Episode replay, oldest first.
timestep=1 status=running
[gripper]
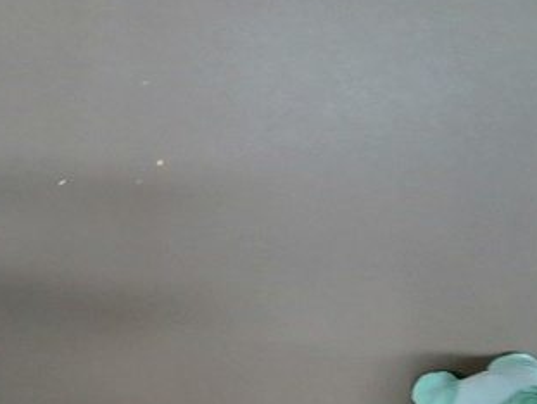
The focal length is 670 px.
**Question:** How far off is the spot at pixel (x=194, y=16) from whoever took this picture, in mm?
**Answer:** 524mm.

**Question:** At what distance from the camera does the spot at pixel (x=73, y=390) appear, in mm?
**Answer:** 554mm.

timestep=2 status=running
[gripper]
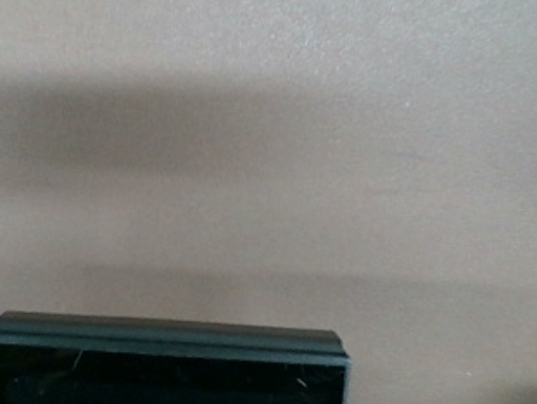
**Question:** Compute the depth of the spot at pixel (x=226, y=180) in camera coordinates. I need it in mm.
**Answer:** 196mm.

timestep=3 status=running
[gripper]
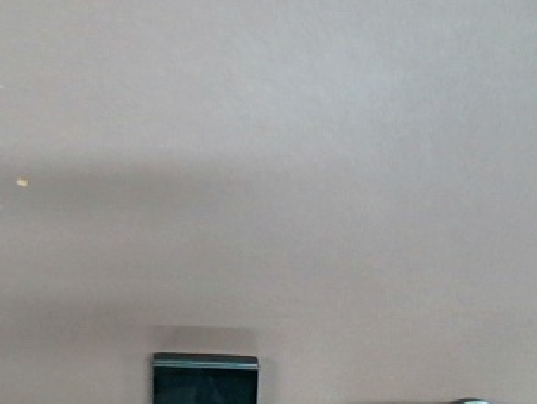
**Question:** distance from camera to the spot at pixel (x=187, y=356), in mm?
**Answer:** 439mm.

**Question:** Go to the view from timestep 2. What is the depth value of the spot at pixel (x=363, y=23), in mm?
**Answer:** 189mm.

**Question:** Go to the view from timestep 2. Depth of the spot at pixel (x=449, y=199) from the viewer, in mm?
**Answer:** 200mm.

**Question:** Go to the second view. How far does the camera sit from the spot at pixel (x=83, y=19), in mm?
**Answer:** 185mm.

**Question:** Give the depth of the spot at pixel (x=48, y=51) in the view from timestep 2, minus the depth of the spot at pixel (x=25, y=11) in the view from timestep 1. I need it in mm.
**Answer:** -330mm.

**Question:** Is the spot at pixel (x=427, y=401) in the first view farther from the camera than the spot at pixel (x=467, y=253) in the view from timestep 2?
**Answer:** Yep.

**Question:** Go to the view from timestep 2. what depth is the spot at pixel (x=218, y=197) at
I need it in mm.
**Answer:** 197mm.

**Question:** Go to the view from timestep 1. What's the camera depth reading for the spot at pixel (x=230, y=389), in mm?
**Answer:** 561mm.

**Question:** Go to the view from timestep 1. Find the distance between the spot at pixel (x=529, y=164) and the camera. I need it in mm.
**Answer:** 550mm.

